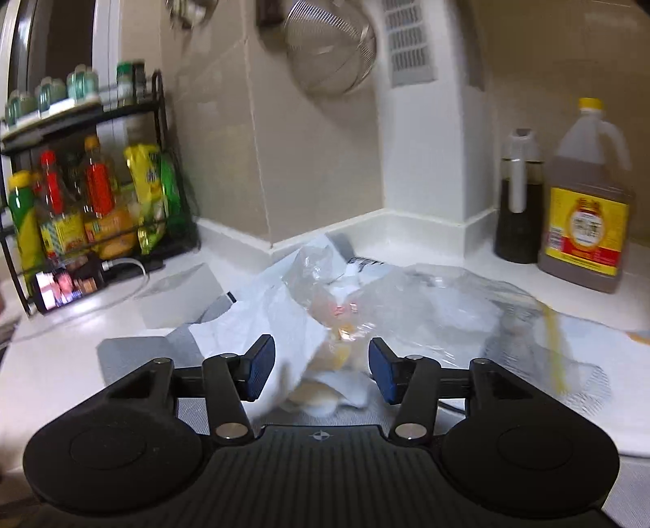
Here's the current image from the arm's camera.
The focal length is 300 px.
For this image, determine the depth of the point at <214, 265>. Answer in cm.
roughly 50.4 centimeters
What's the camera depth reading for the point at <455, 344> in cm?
roughly 23.8 centimeters
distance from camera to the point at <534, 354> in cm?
roughly 19.9 centimeters
